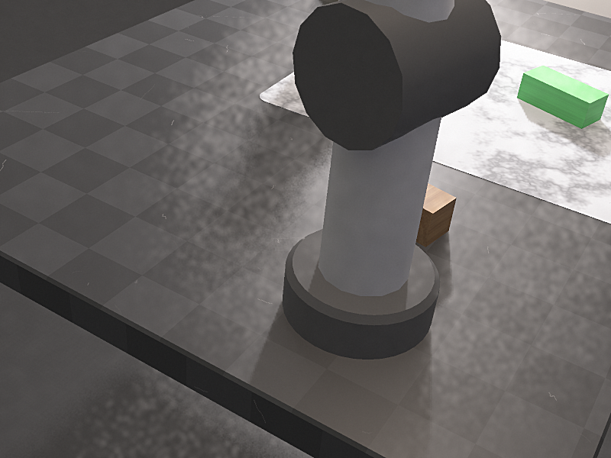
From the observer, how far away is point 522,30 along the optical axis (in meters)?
0.908

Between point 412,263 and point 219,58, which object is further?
point 219,58

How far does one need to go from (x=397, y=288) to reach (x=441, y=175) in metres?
0.198

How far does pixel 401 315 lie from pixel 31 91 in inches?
16.34

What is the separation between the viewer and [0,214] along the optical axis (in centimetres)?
54.9

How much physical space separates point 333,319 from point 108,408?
0.920m

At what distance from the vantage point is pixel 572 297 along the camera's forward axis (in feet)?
1.736

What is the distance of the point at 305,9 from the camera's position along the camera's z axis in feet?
2.964

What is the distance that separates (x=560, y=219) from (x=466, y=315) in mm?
146

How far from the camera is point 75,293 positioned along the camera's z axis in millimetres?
493

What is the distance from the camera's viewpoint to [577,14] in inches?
38.01

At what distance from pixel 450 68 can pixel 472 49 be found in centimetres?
1.8

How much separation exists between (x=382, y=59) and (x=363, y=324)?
0.156m

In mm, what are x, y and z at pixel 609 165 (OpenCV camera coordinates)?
(256, -54, 674)

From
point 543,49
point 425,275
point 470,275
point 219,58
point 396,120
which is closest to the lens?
point 396,120

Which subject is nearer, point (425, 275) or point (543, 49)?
point (425, 275)

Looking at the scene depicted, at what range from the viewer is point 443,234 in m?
0.574

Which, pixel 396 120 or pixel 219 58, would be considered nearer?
pixel 396 120

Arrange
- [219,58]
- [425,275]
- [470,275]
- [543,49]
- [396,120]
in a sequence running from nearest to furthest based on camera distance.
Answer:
[396,120]
[425,275]
[470,275]
[219,58]
[543,49]

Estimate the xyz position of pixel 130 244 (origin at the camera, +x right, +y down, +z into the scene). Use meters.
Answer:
(-0.117, 0.010, 0.535)

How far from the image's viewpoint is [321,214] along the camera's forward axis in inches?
22.88

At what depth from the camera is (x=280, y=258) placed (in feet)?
1.760

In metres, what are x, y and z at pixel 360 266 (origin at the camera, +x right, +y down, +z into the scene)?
(0.031, 0.021, 0.447)
